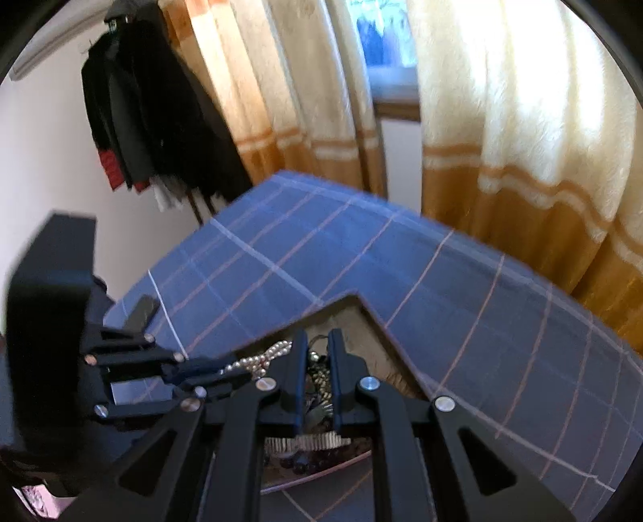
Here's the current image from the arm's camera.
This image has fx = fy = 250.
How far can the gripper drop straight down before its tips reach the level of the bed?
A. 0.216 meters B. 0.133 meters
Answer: B
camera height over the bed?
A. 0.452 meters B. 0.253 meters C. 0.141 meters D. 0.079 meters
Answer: B
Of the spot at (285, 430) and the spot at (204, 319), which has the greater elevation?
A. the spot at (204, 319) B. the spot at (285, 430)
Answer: B
